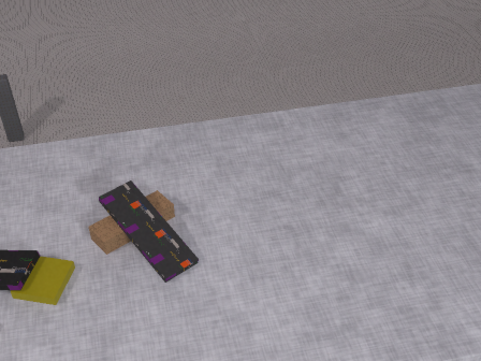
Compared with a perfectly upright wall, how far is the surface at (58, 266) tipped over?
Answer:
About 90 degrees.
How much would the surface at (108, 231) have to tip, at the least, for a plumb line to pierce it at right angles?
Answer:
About 1 degree.
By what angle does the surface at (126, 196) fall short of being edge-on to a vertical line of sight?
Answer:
About 75 degrees.
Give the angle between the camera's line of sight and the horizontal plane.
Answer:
About 40 degrees.
